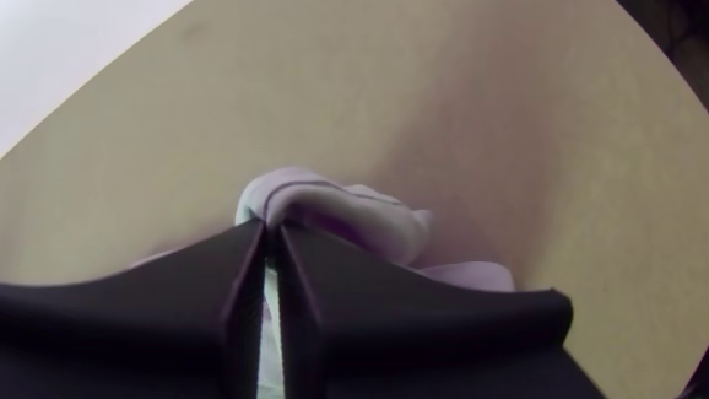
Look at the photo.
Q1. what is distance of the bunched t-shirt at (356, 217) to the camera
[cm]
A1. 15.0 cm

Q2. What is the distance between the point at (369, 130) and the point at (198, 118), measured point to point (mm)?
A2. 146 mm

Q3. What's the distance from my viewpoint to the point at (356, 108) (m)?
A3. 0.293 m

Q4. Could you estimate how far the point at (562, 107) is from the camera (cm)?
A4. 25.4 cm

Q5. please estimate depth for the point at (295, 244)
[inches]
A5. 3.3 in

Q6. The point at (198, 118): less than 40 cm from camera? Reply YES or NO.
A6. YES

